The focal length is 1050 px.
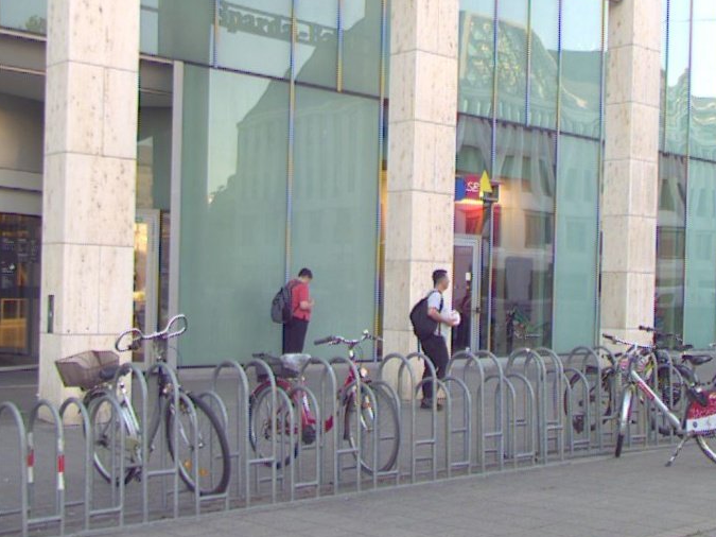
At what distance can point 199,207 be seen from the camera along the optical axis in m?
15.8

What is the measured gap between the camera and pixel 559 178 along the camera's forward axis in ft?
70.8

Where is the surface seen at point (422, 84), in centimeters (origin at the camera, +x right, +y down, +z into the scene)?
(85, -236, 1423)

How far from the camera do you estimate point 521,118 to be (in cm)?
2090

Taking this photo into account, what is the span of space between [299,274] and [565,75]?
8.34 meters

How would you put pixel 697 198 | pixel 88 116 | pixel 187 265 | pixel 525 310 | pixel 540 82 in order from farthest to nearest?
pixel 525 310 > pixel 697 198 > pixel 540 82 > pixel 187 265 > pixel 88 116

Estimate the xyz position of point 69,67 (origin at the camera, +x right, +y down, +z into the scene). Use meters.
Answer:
(-2.99, -2.00, 10.75)

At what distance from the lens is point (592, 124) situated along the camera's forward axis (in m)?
22.4

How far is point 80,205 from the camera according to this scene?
10.8 m

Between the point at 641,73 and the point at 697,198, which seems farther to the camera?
the point at 697,198

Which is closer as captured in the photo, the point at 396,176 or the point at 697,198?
the point at 396,176

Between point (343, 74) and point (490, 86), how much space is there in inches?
147

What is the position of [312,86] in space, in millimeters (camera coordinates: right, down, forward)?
(-774, -2858, 17225)

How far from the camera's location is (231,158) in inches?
636

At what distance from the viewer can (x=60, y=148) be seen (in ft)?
35.5

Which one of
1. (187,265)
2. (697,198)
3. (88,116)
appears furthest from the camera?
(697,198)

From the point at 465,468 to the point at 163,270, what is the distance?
355 inches

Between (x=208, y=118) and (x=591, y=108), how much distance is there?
32.0 feet

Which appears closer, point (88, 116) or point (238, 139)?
point (88, 116)

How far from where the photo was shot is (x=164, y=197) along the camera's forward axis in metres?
16.8

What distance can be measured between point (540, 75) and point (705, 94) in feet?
20.5

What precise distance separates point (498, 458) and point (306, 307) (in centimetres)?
723

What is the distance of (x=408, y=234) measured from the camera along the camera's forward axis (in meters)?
14.2
